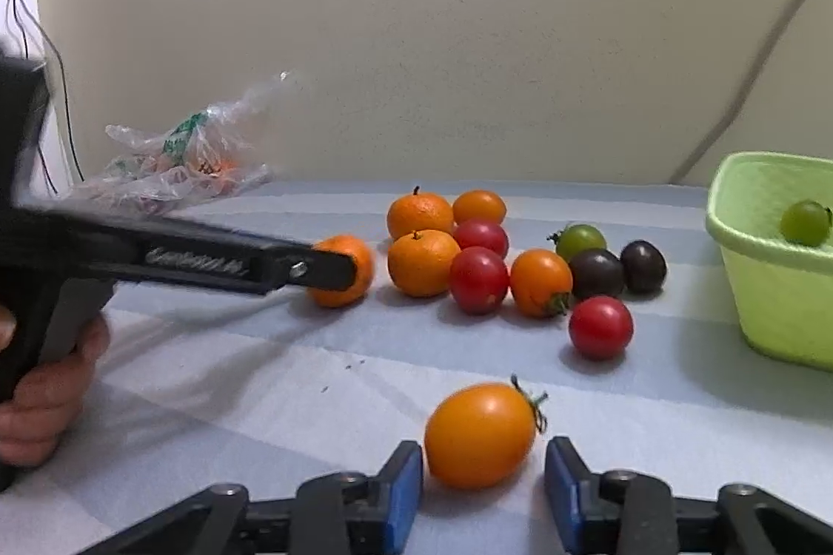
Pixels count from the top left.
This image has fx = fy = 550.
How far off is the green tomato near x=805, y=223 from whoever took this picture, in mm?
271 millimeters
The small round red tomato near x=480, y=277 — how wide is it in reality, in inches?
1.1 inches
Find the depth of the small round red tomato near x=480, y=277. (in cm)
24.6 centimeters
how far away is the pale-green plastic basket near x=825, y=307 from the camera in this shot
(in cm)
16.9 centimeters
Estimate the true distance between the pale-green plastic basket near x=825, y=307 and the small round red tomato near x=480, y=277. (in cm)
14.6 centimeters
